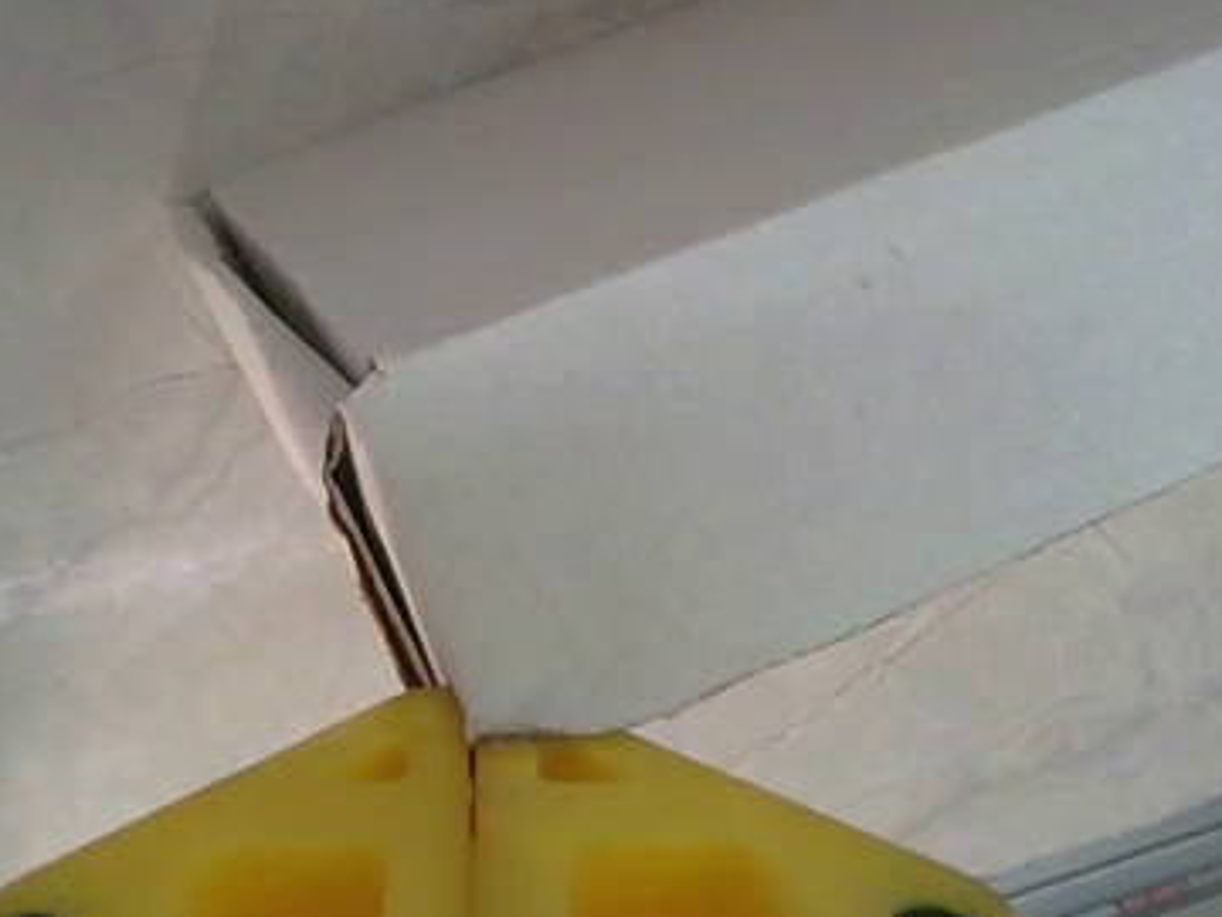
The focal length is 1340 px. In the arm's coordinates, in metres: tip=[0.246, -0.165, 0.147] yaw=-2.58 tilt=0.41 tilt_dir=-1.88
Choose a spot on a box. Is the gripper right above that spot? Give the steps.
Box: pixel (690, 344)
Where the gripper would land: (206, 339)
Gap right in the image ≈ 0.014 m
Gap up in the image ≈ 0.030 m
Image right, in the arm's axes = (cos(yaw), sin(yaw)) = (cos(-2.58), sin(-2.58)) = (-0.846, -0.533)
Image up, in the arm's axes = (-sin(yaw), cos(yaw)) = (0.533, -0.846)
Move = gap right × image right + gap up × image up = 0.014 × (-0.846, -0.533) + 0.030 × (0.533, -0.846) = (0.004, -0.033) m
Target = tip + move = (0.246, -0.165) + (0.004, -0.033) = (0.250, -0.198) m
Length of the move = √(0.004² + (-0.033)²) = 0.033 m
Lined up (within 0.02 m)? 0.033 ≥ 0.02, so no
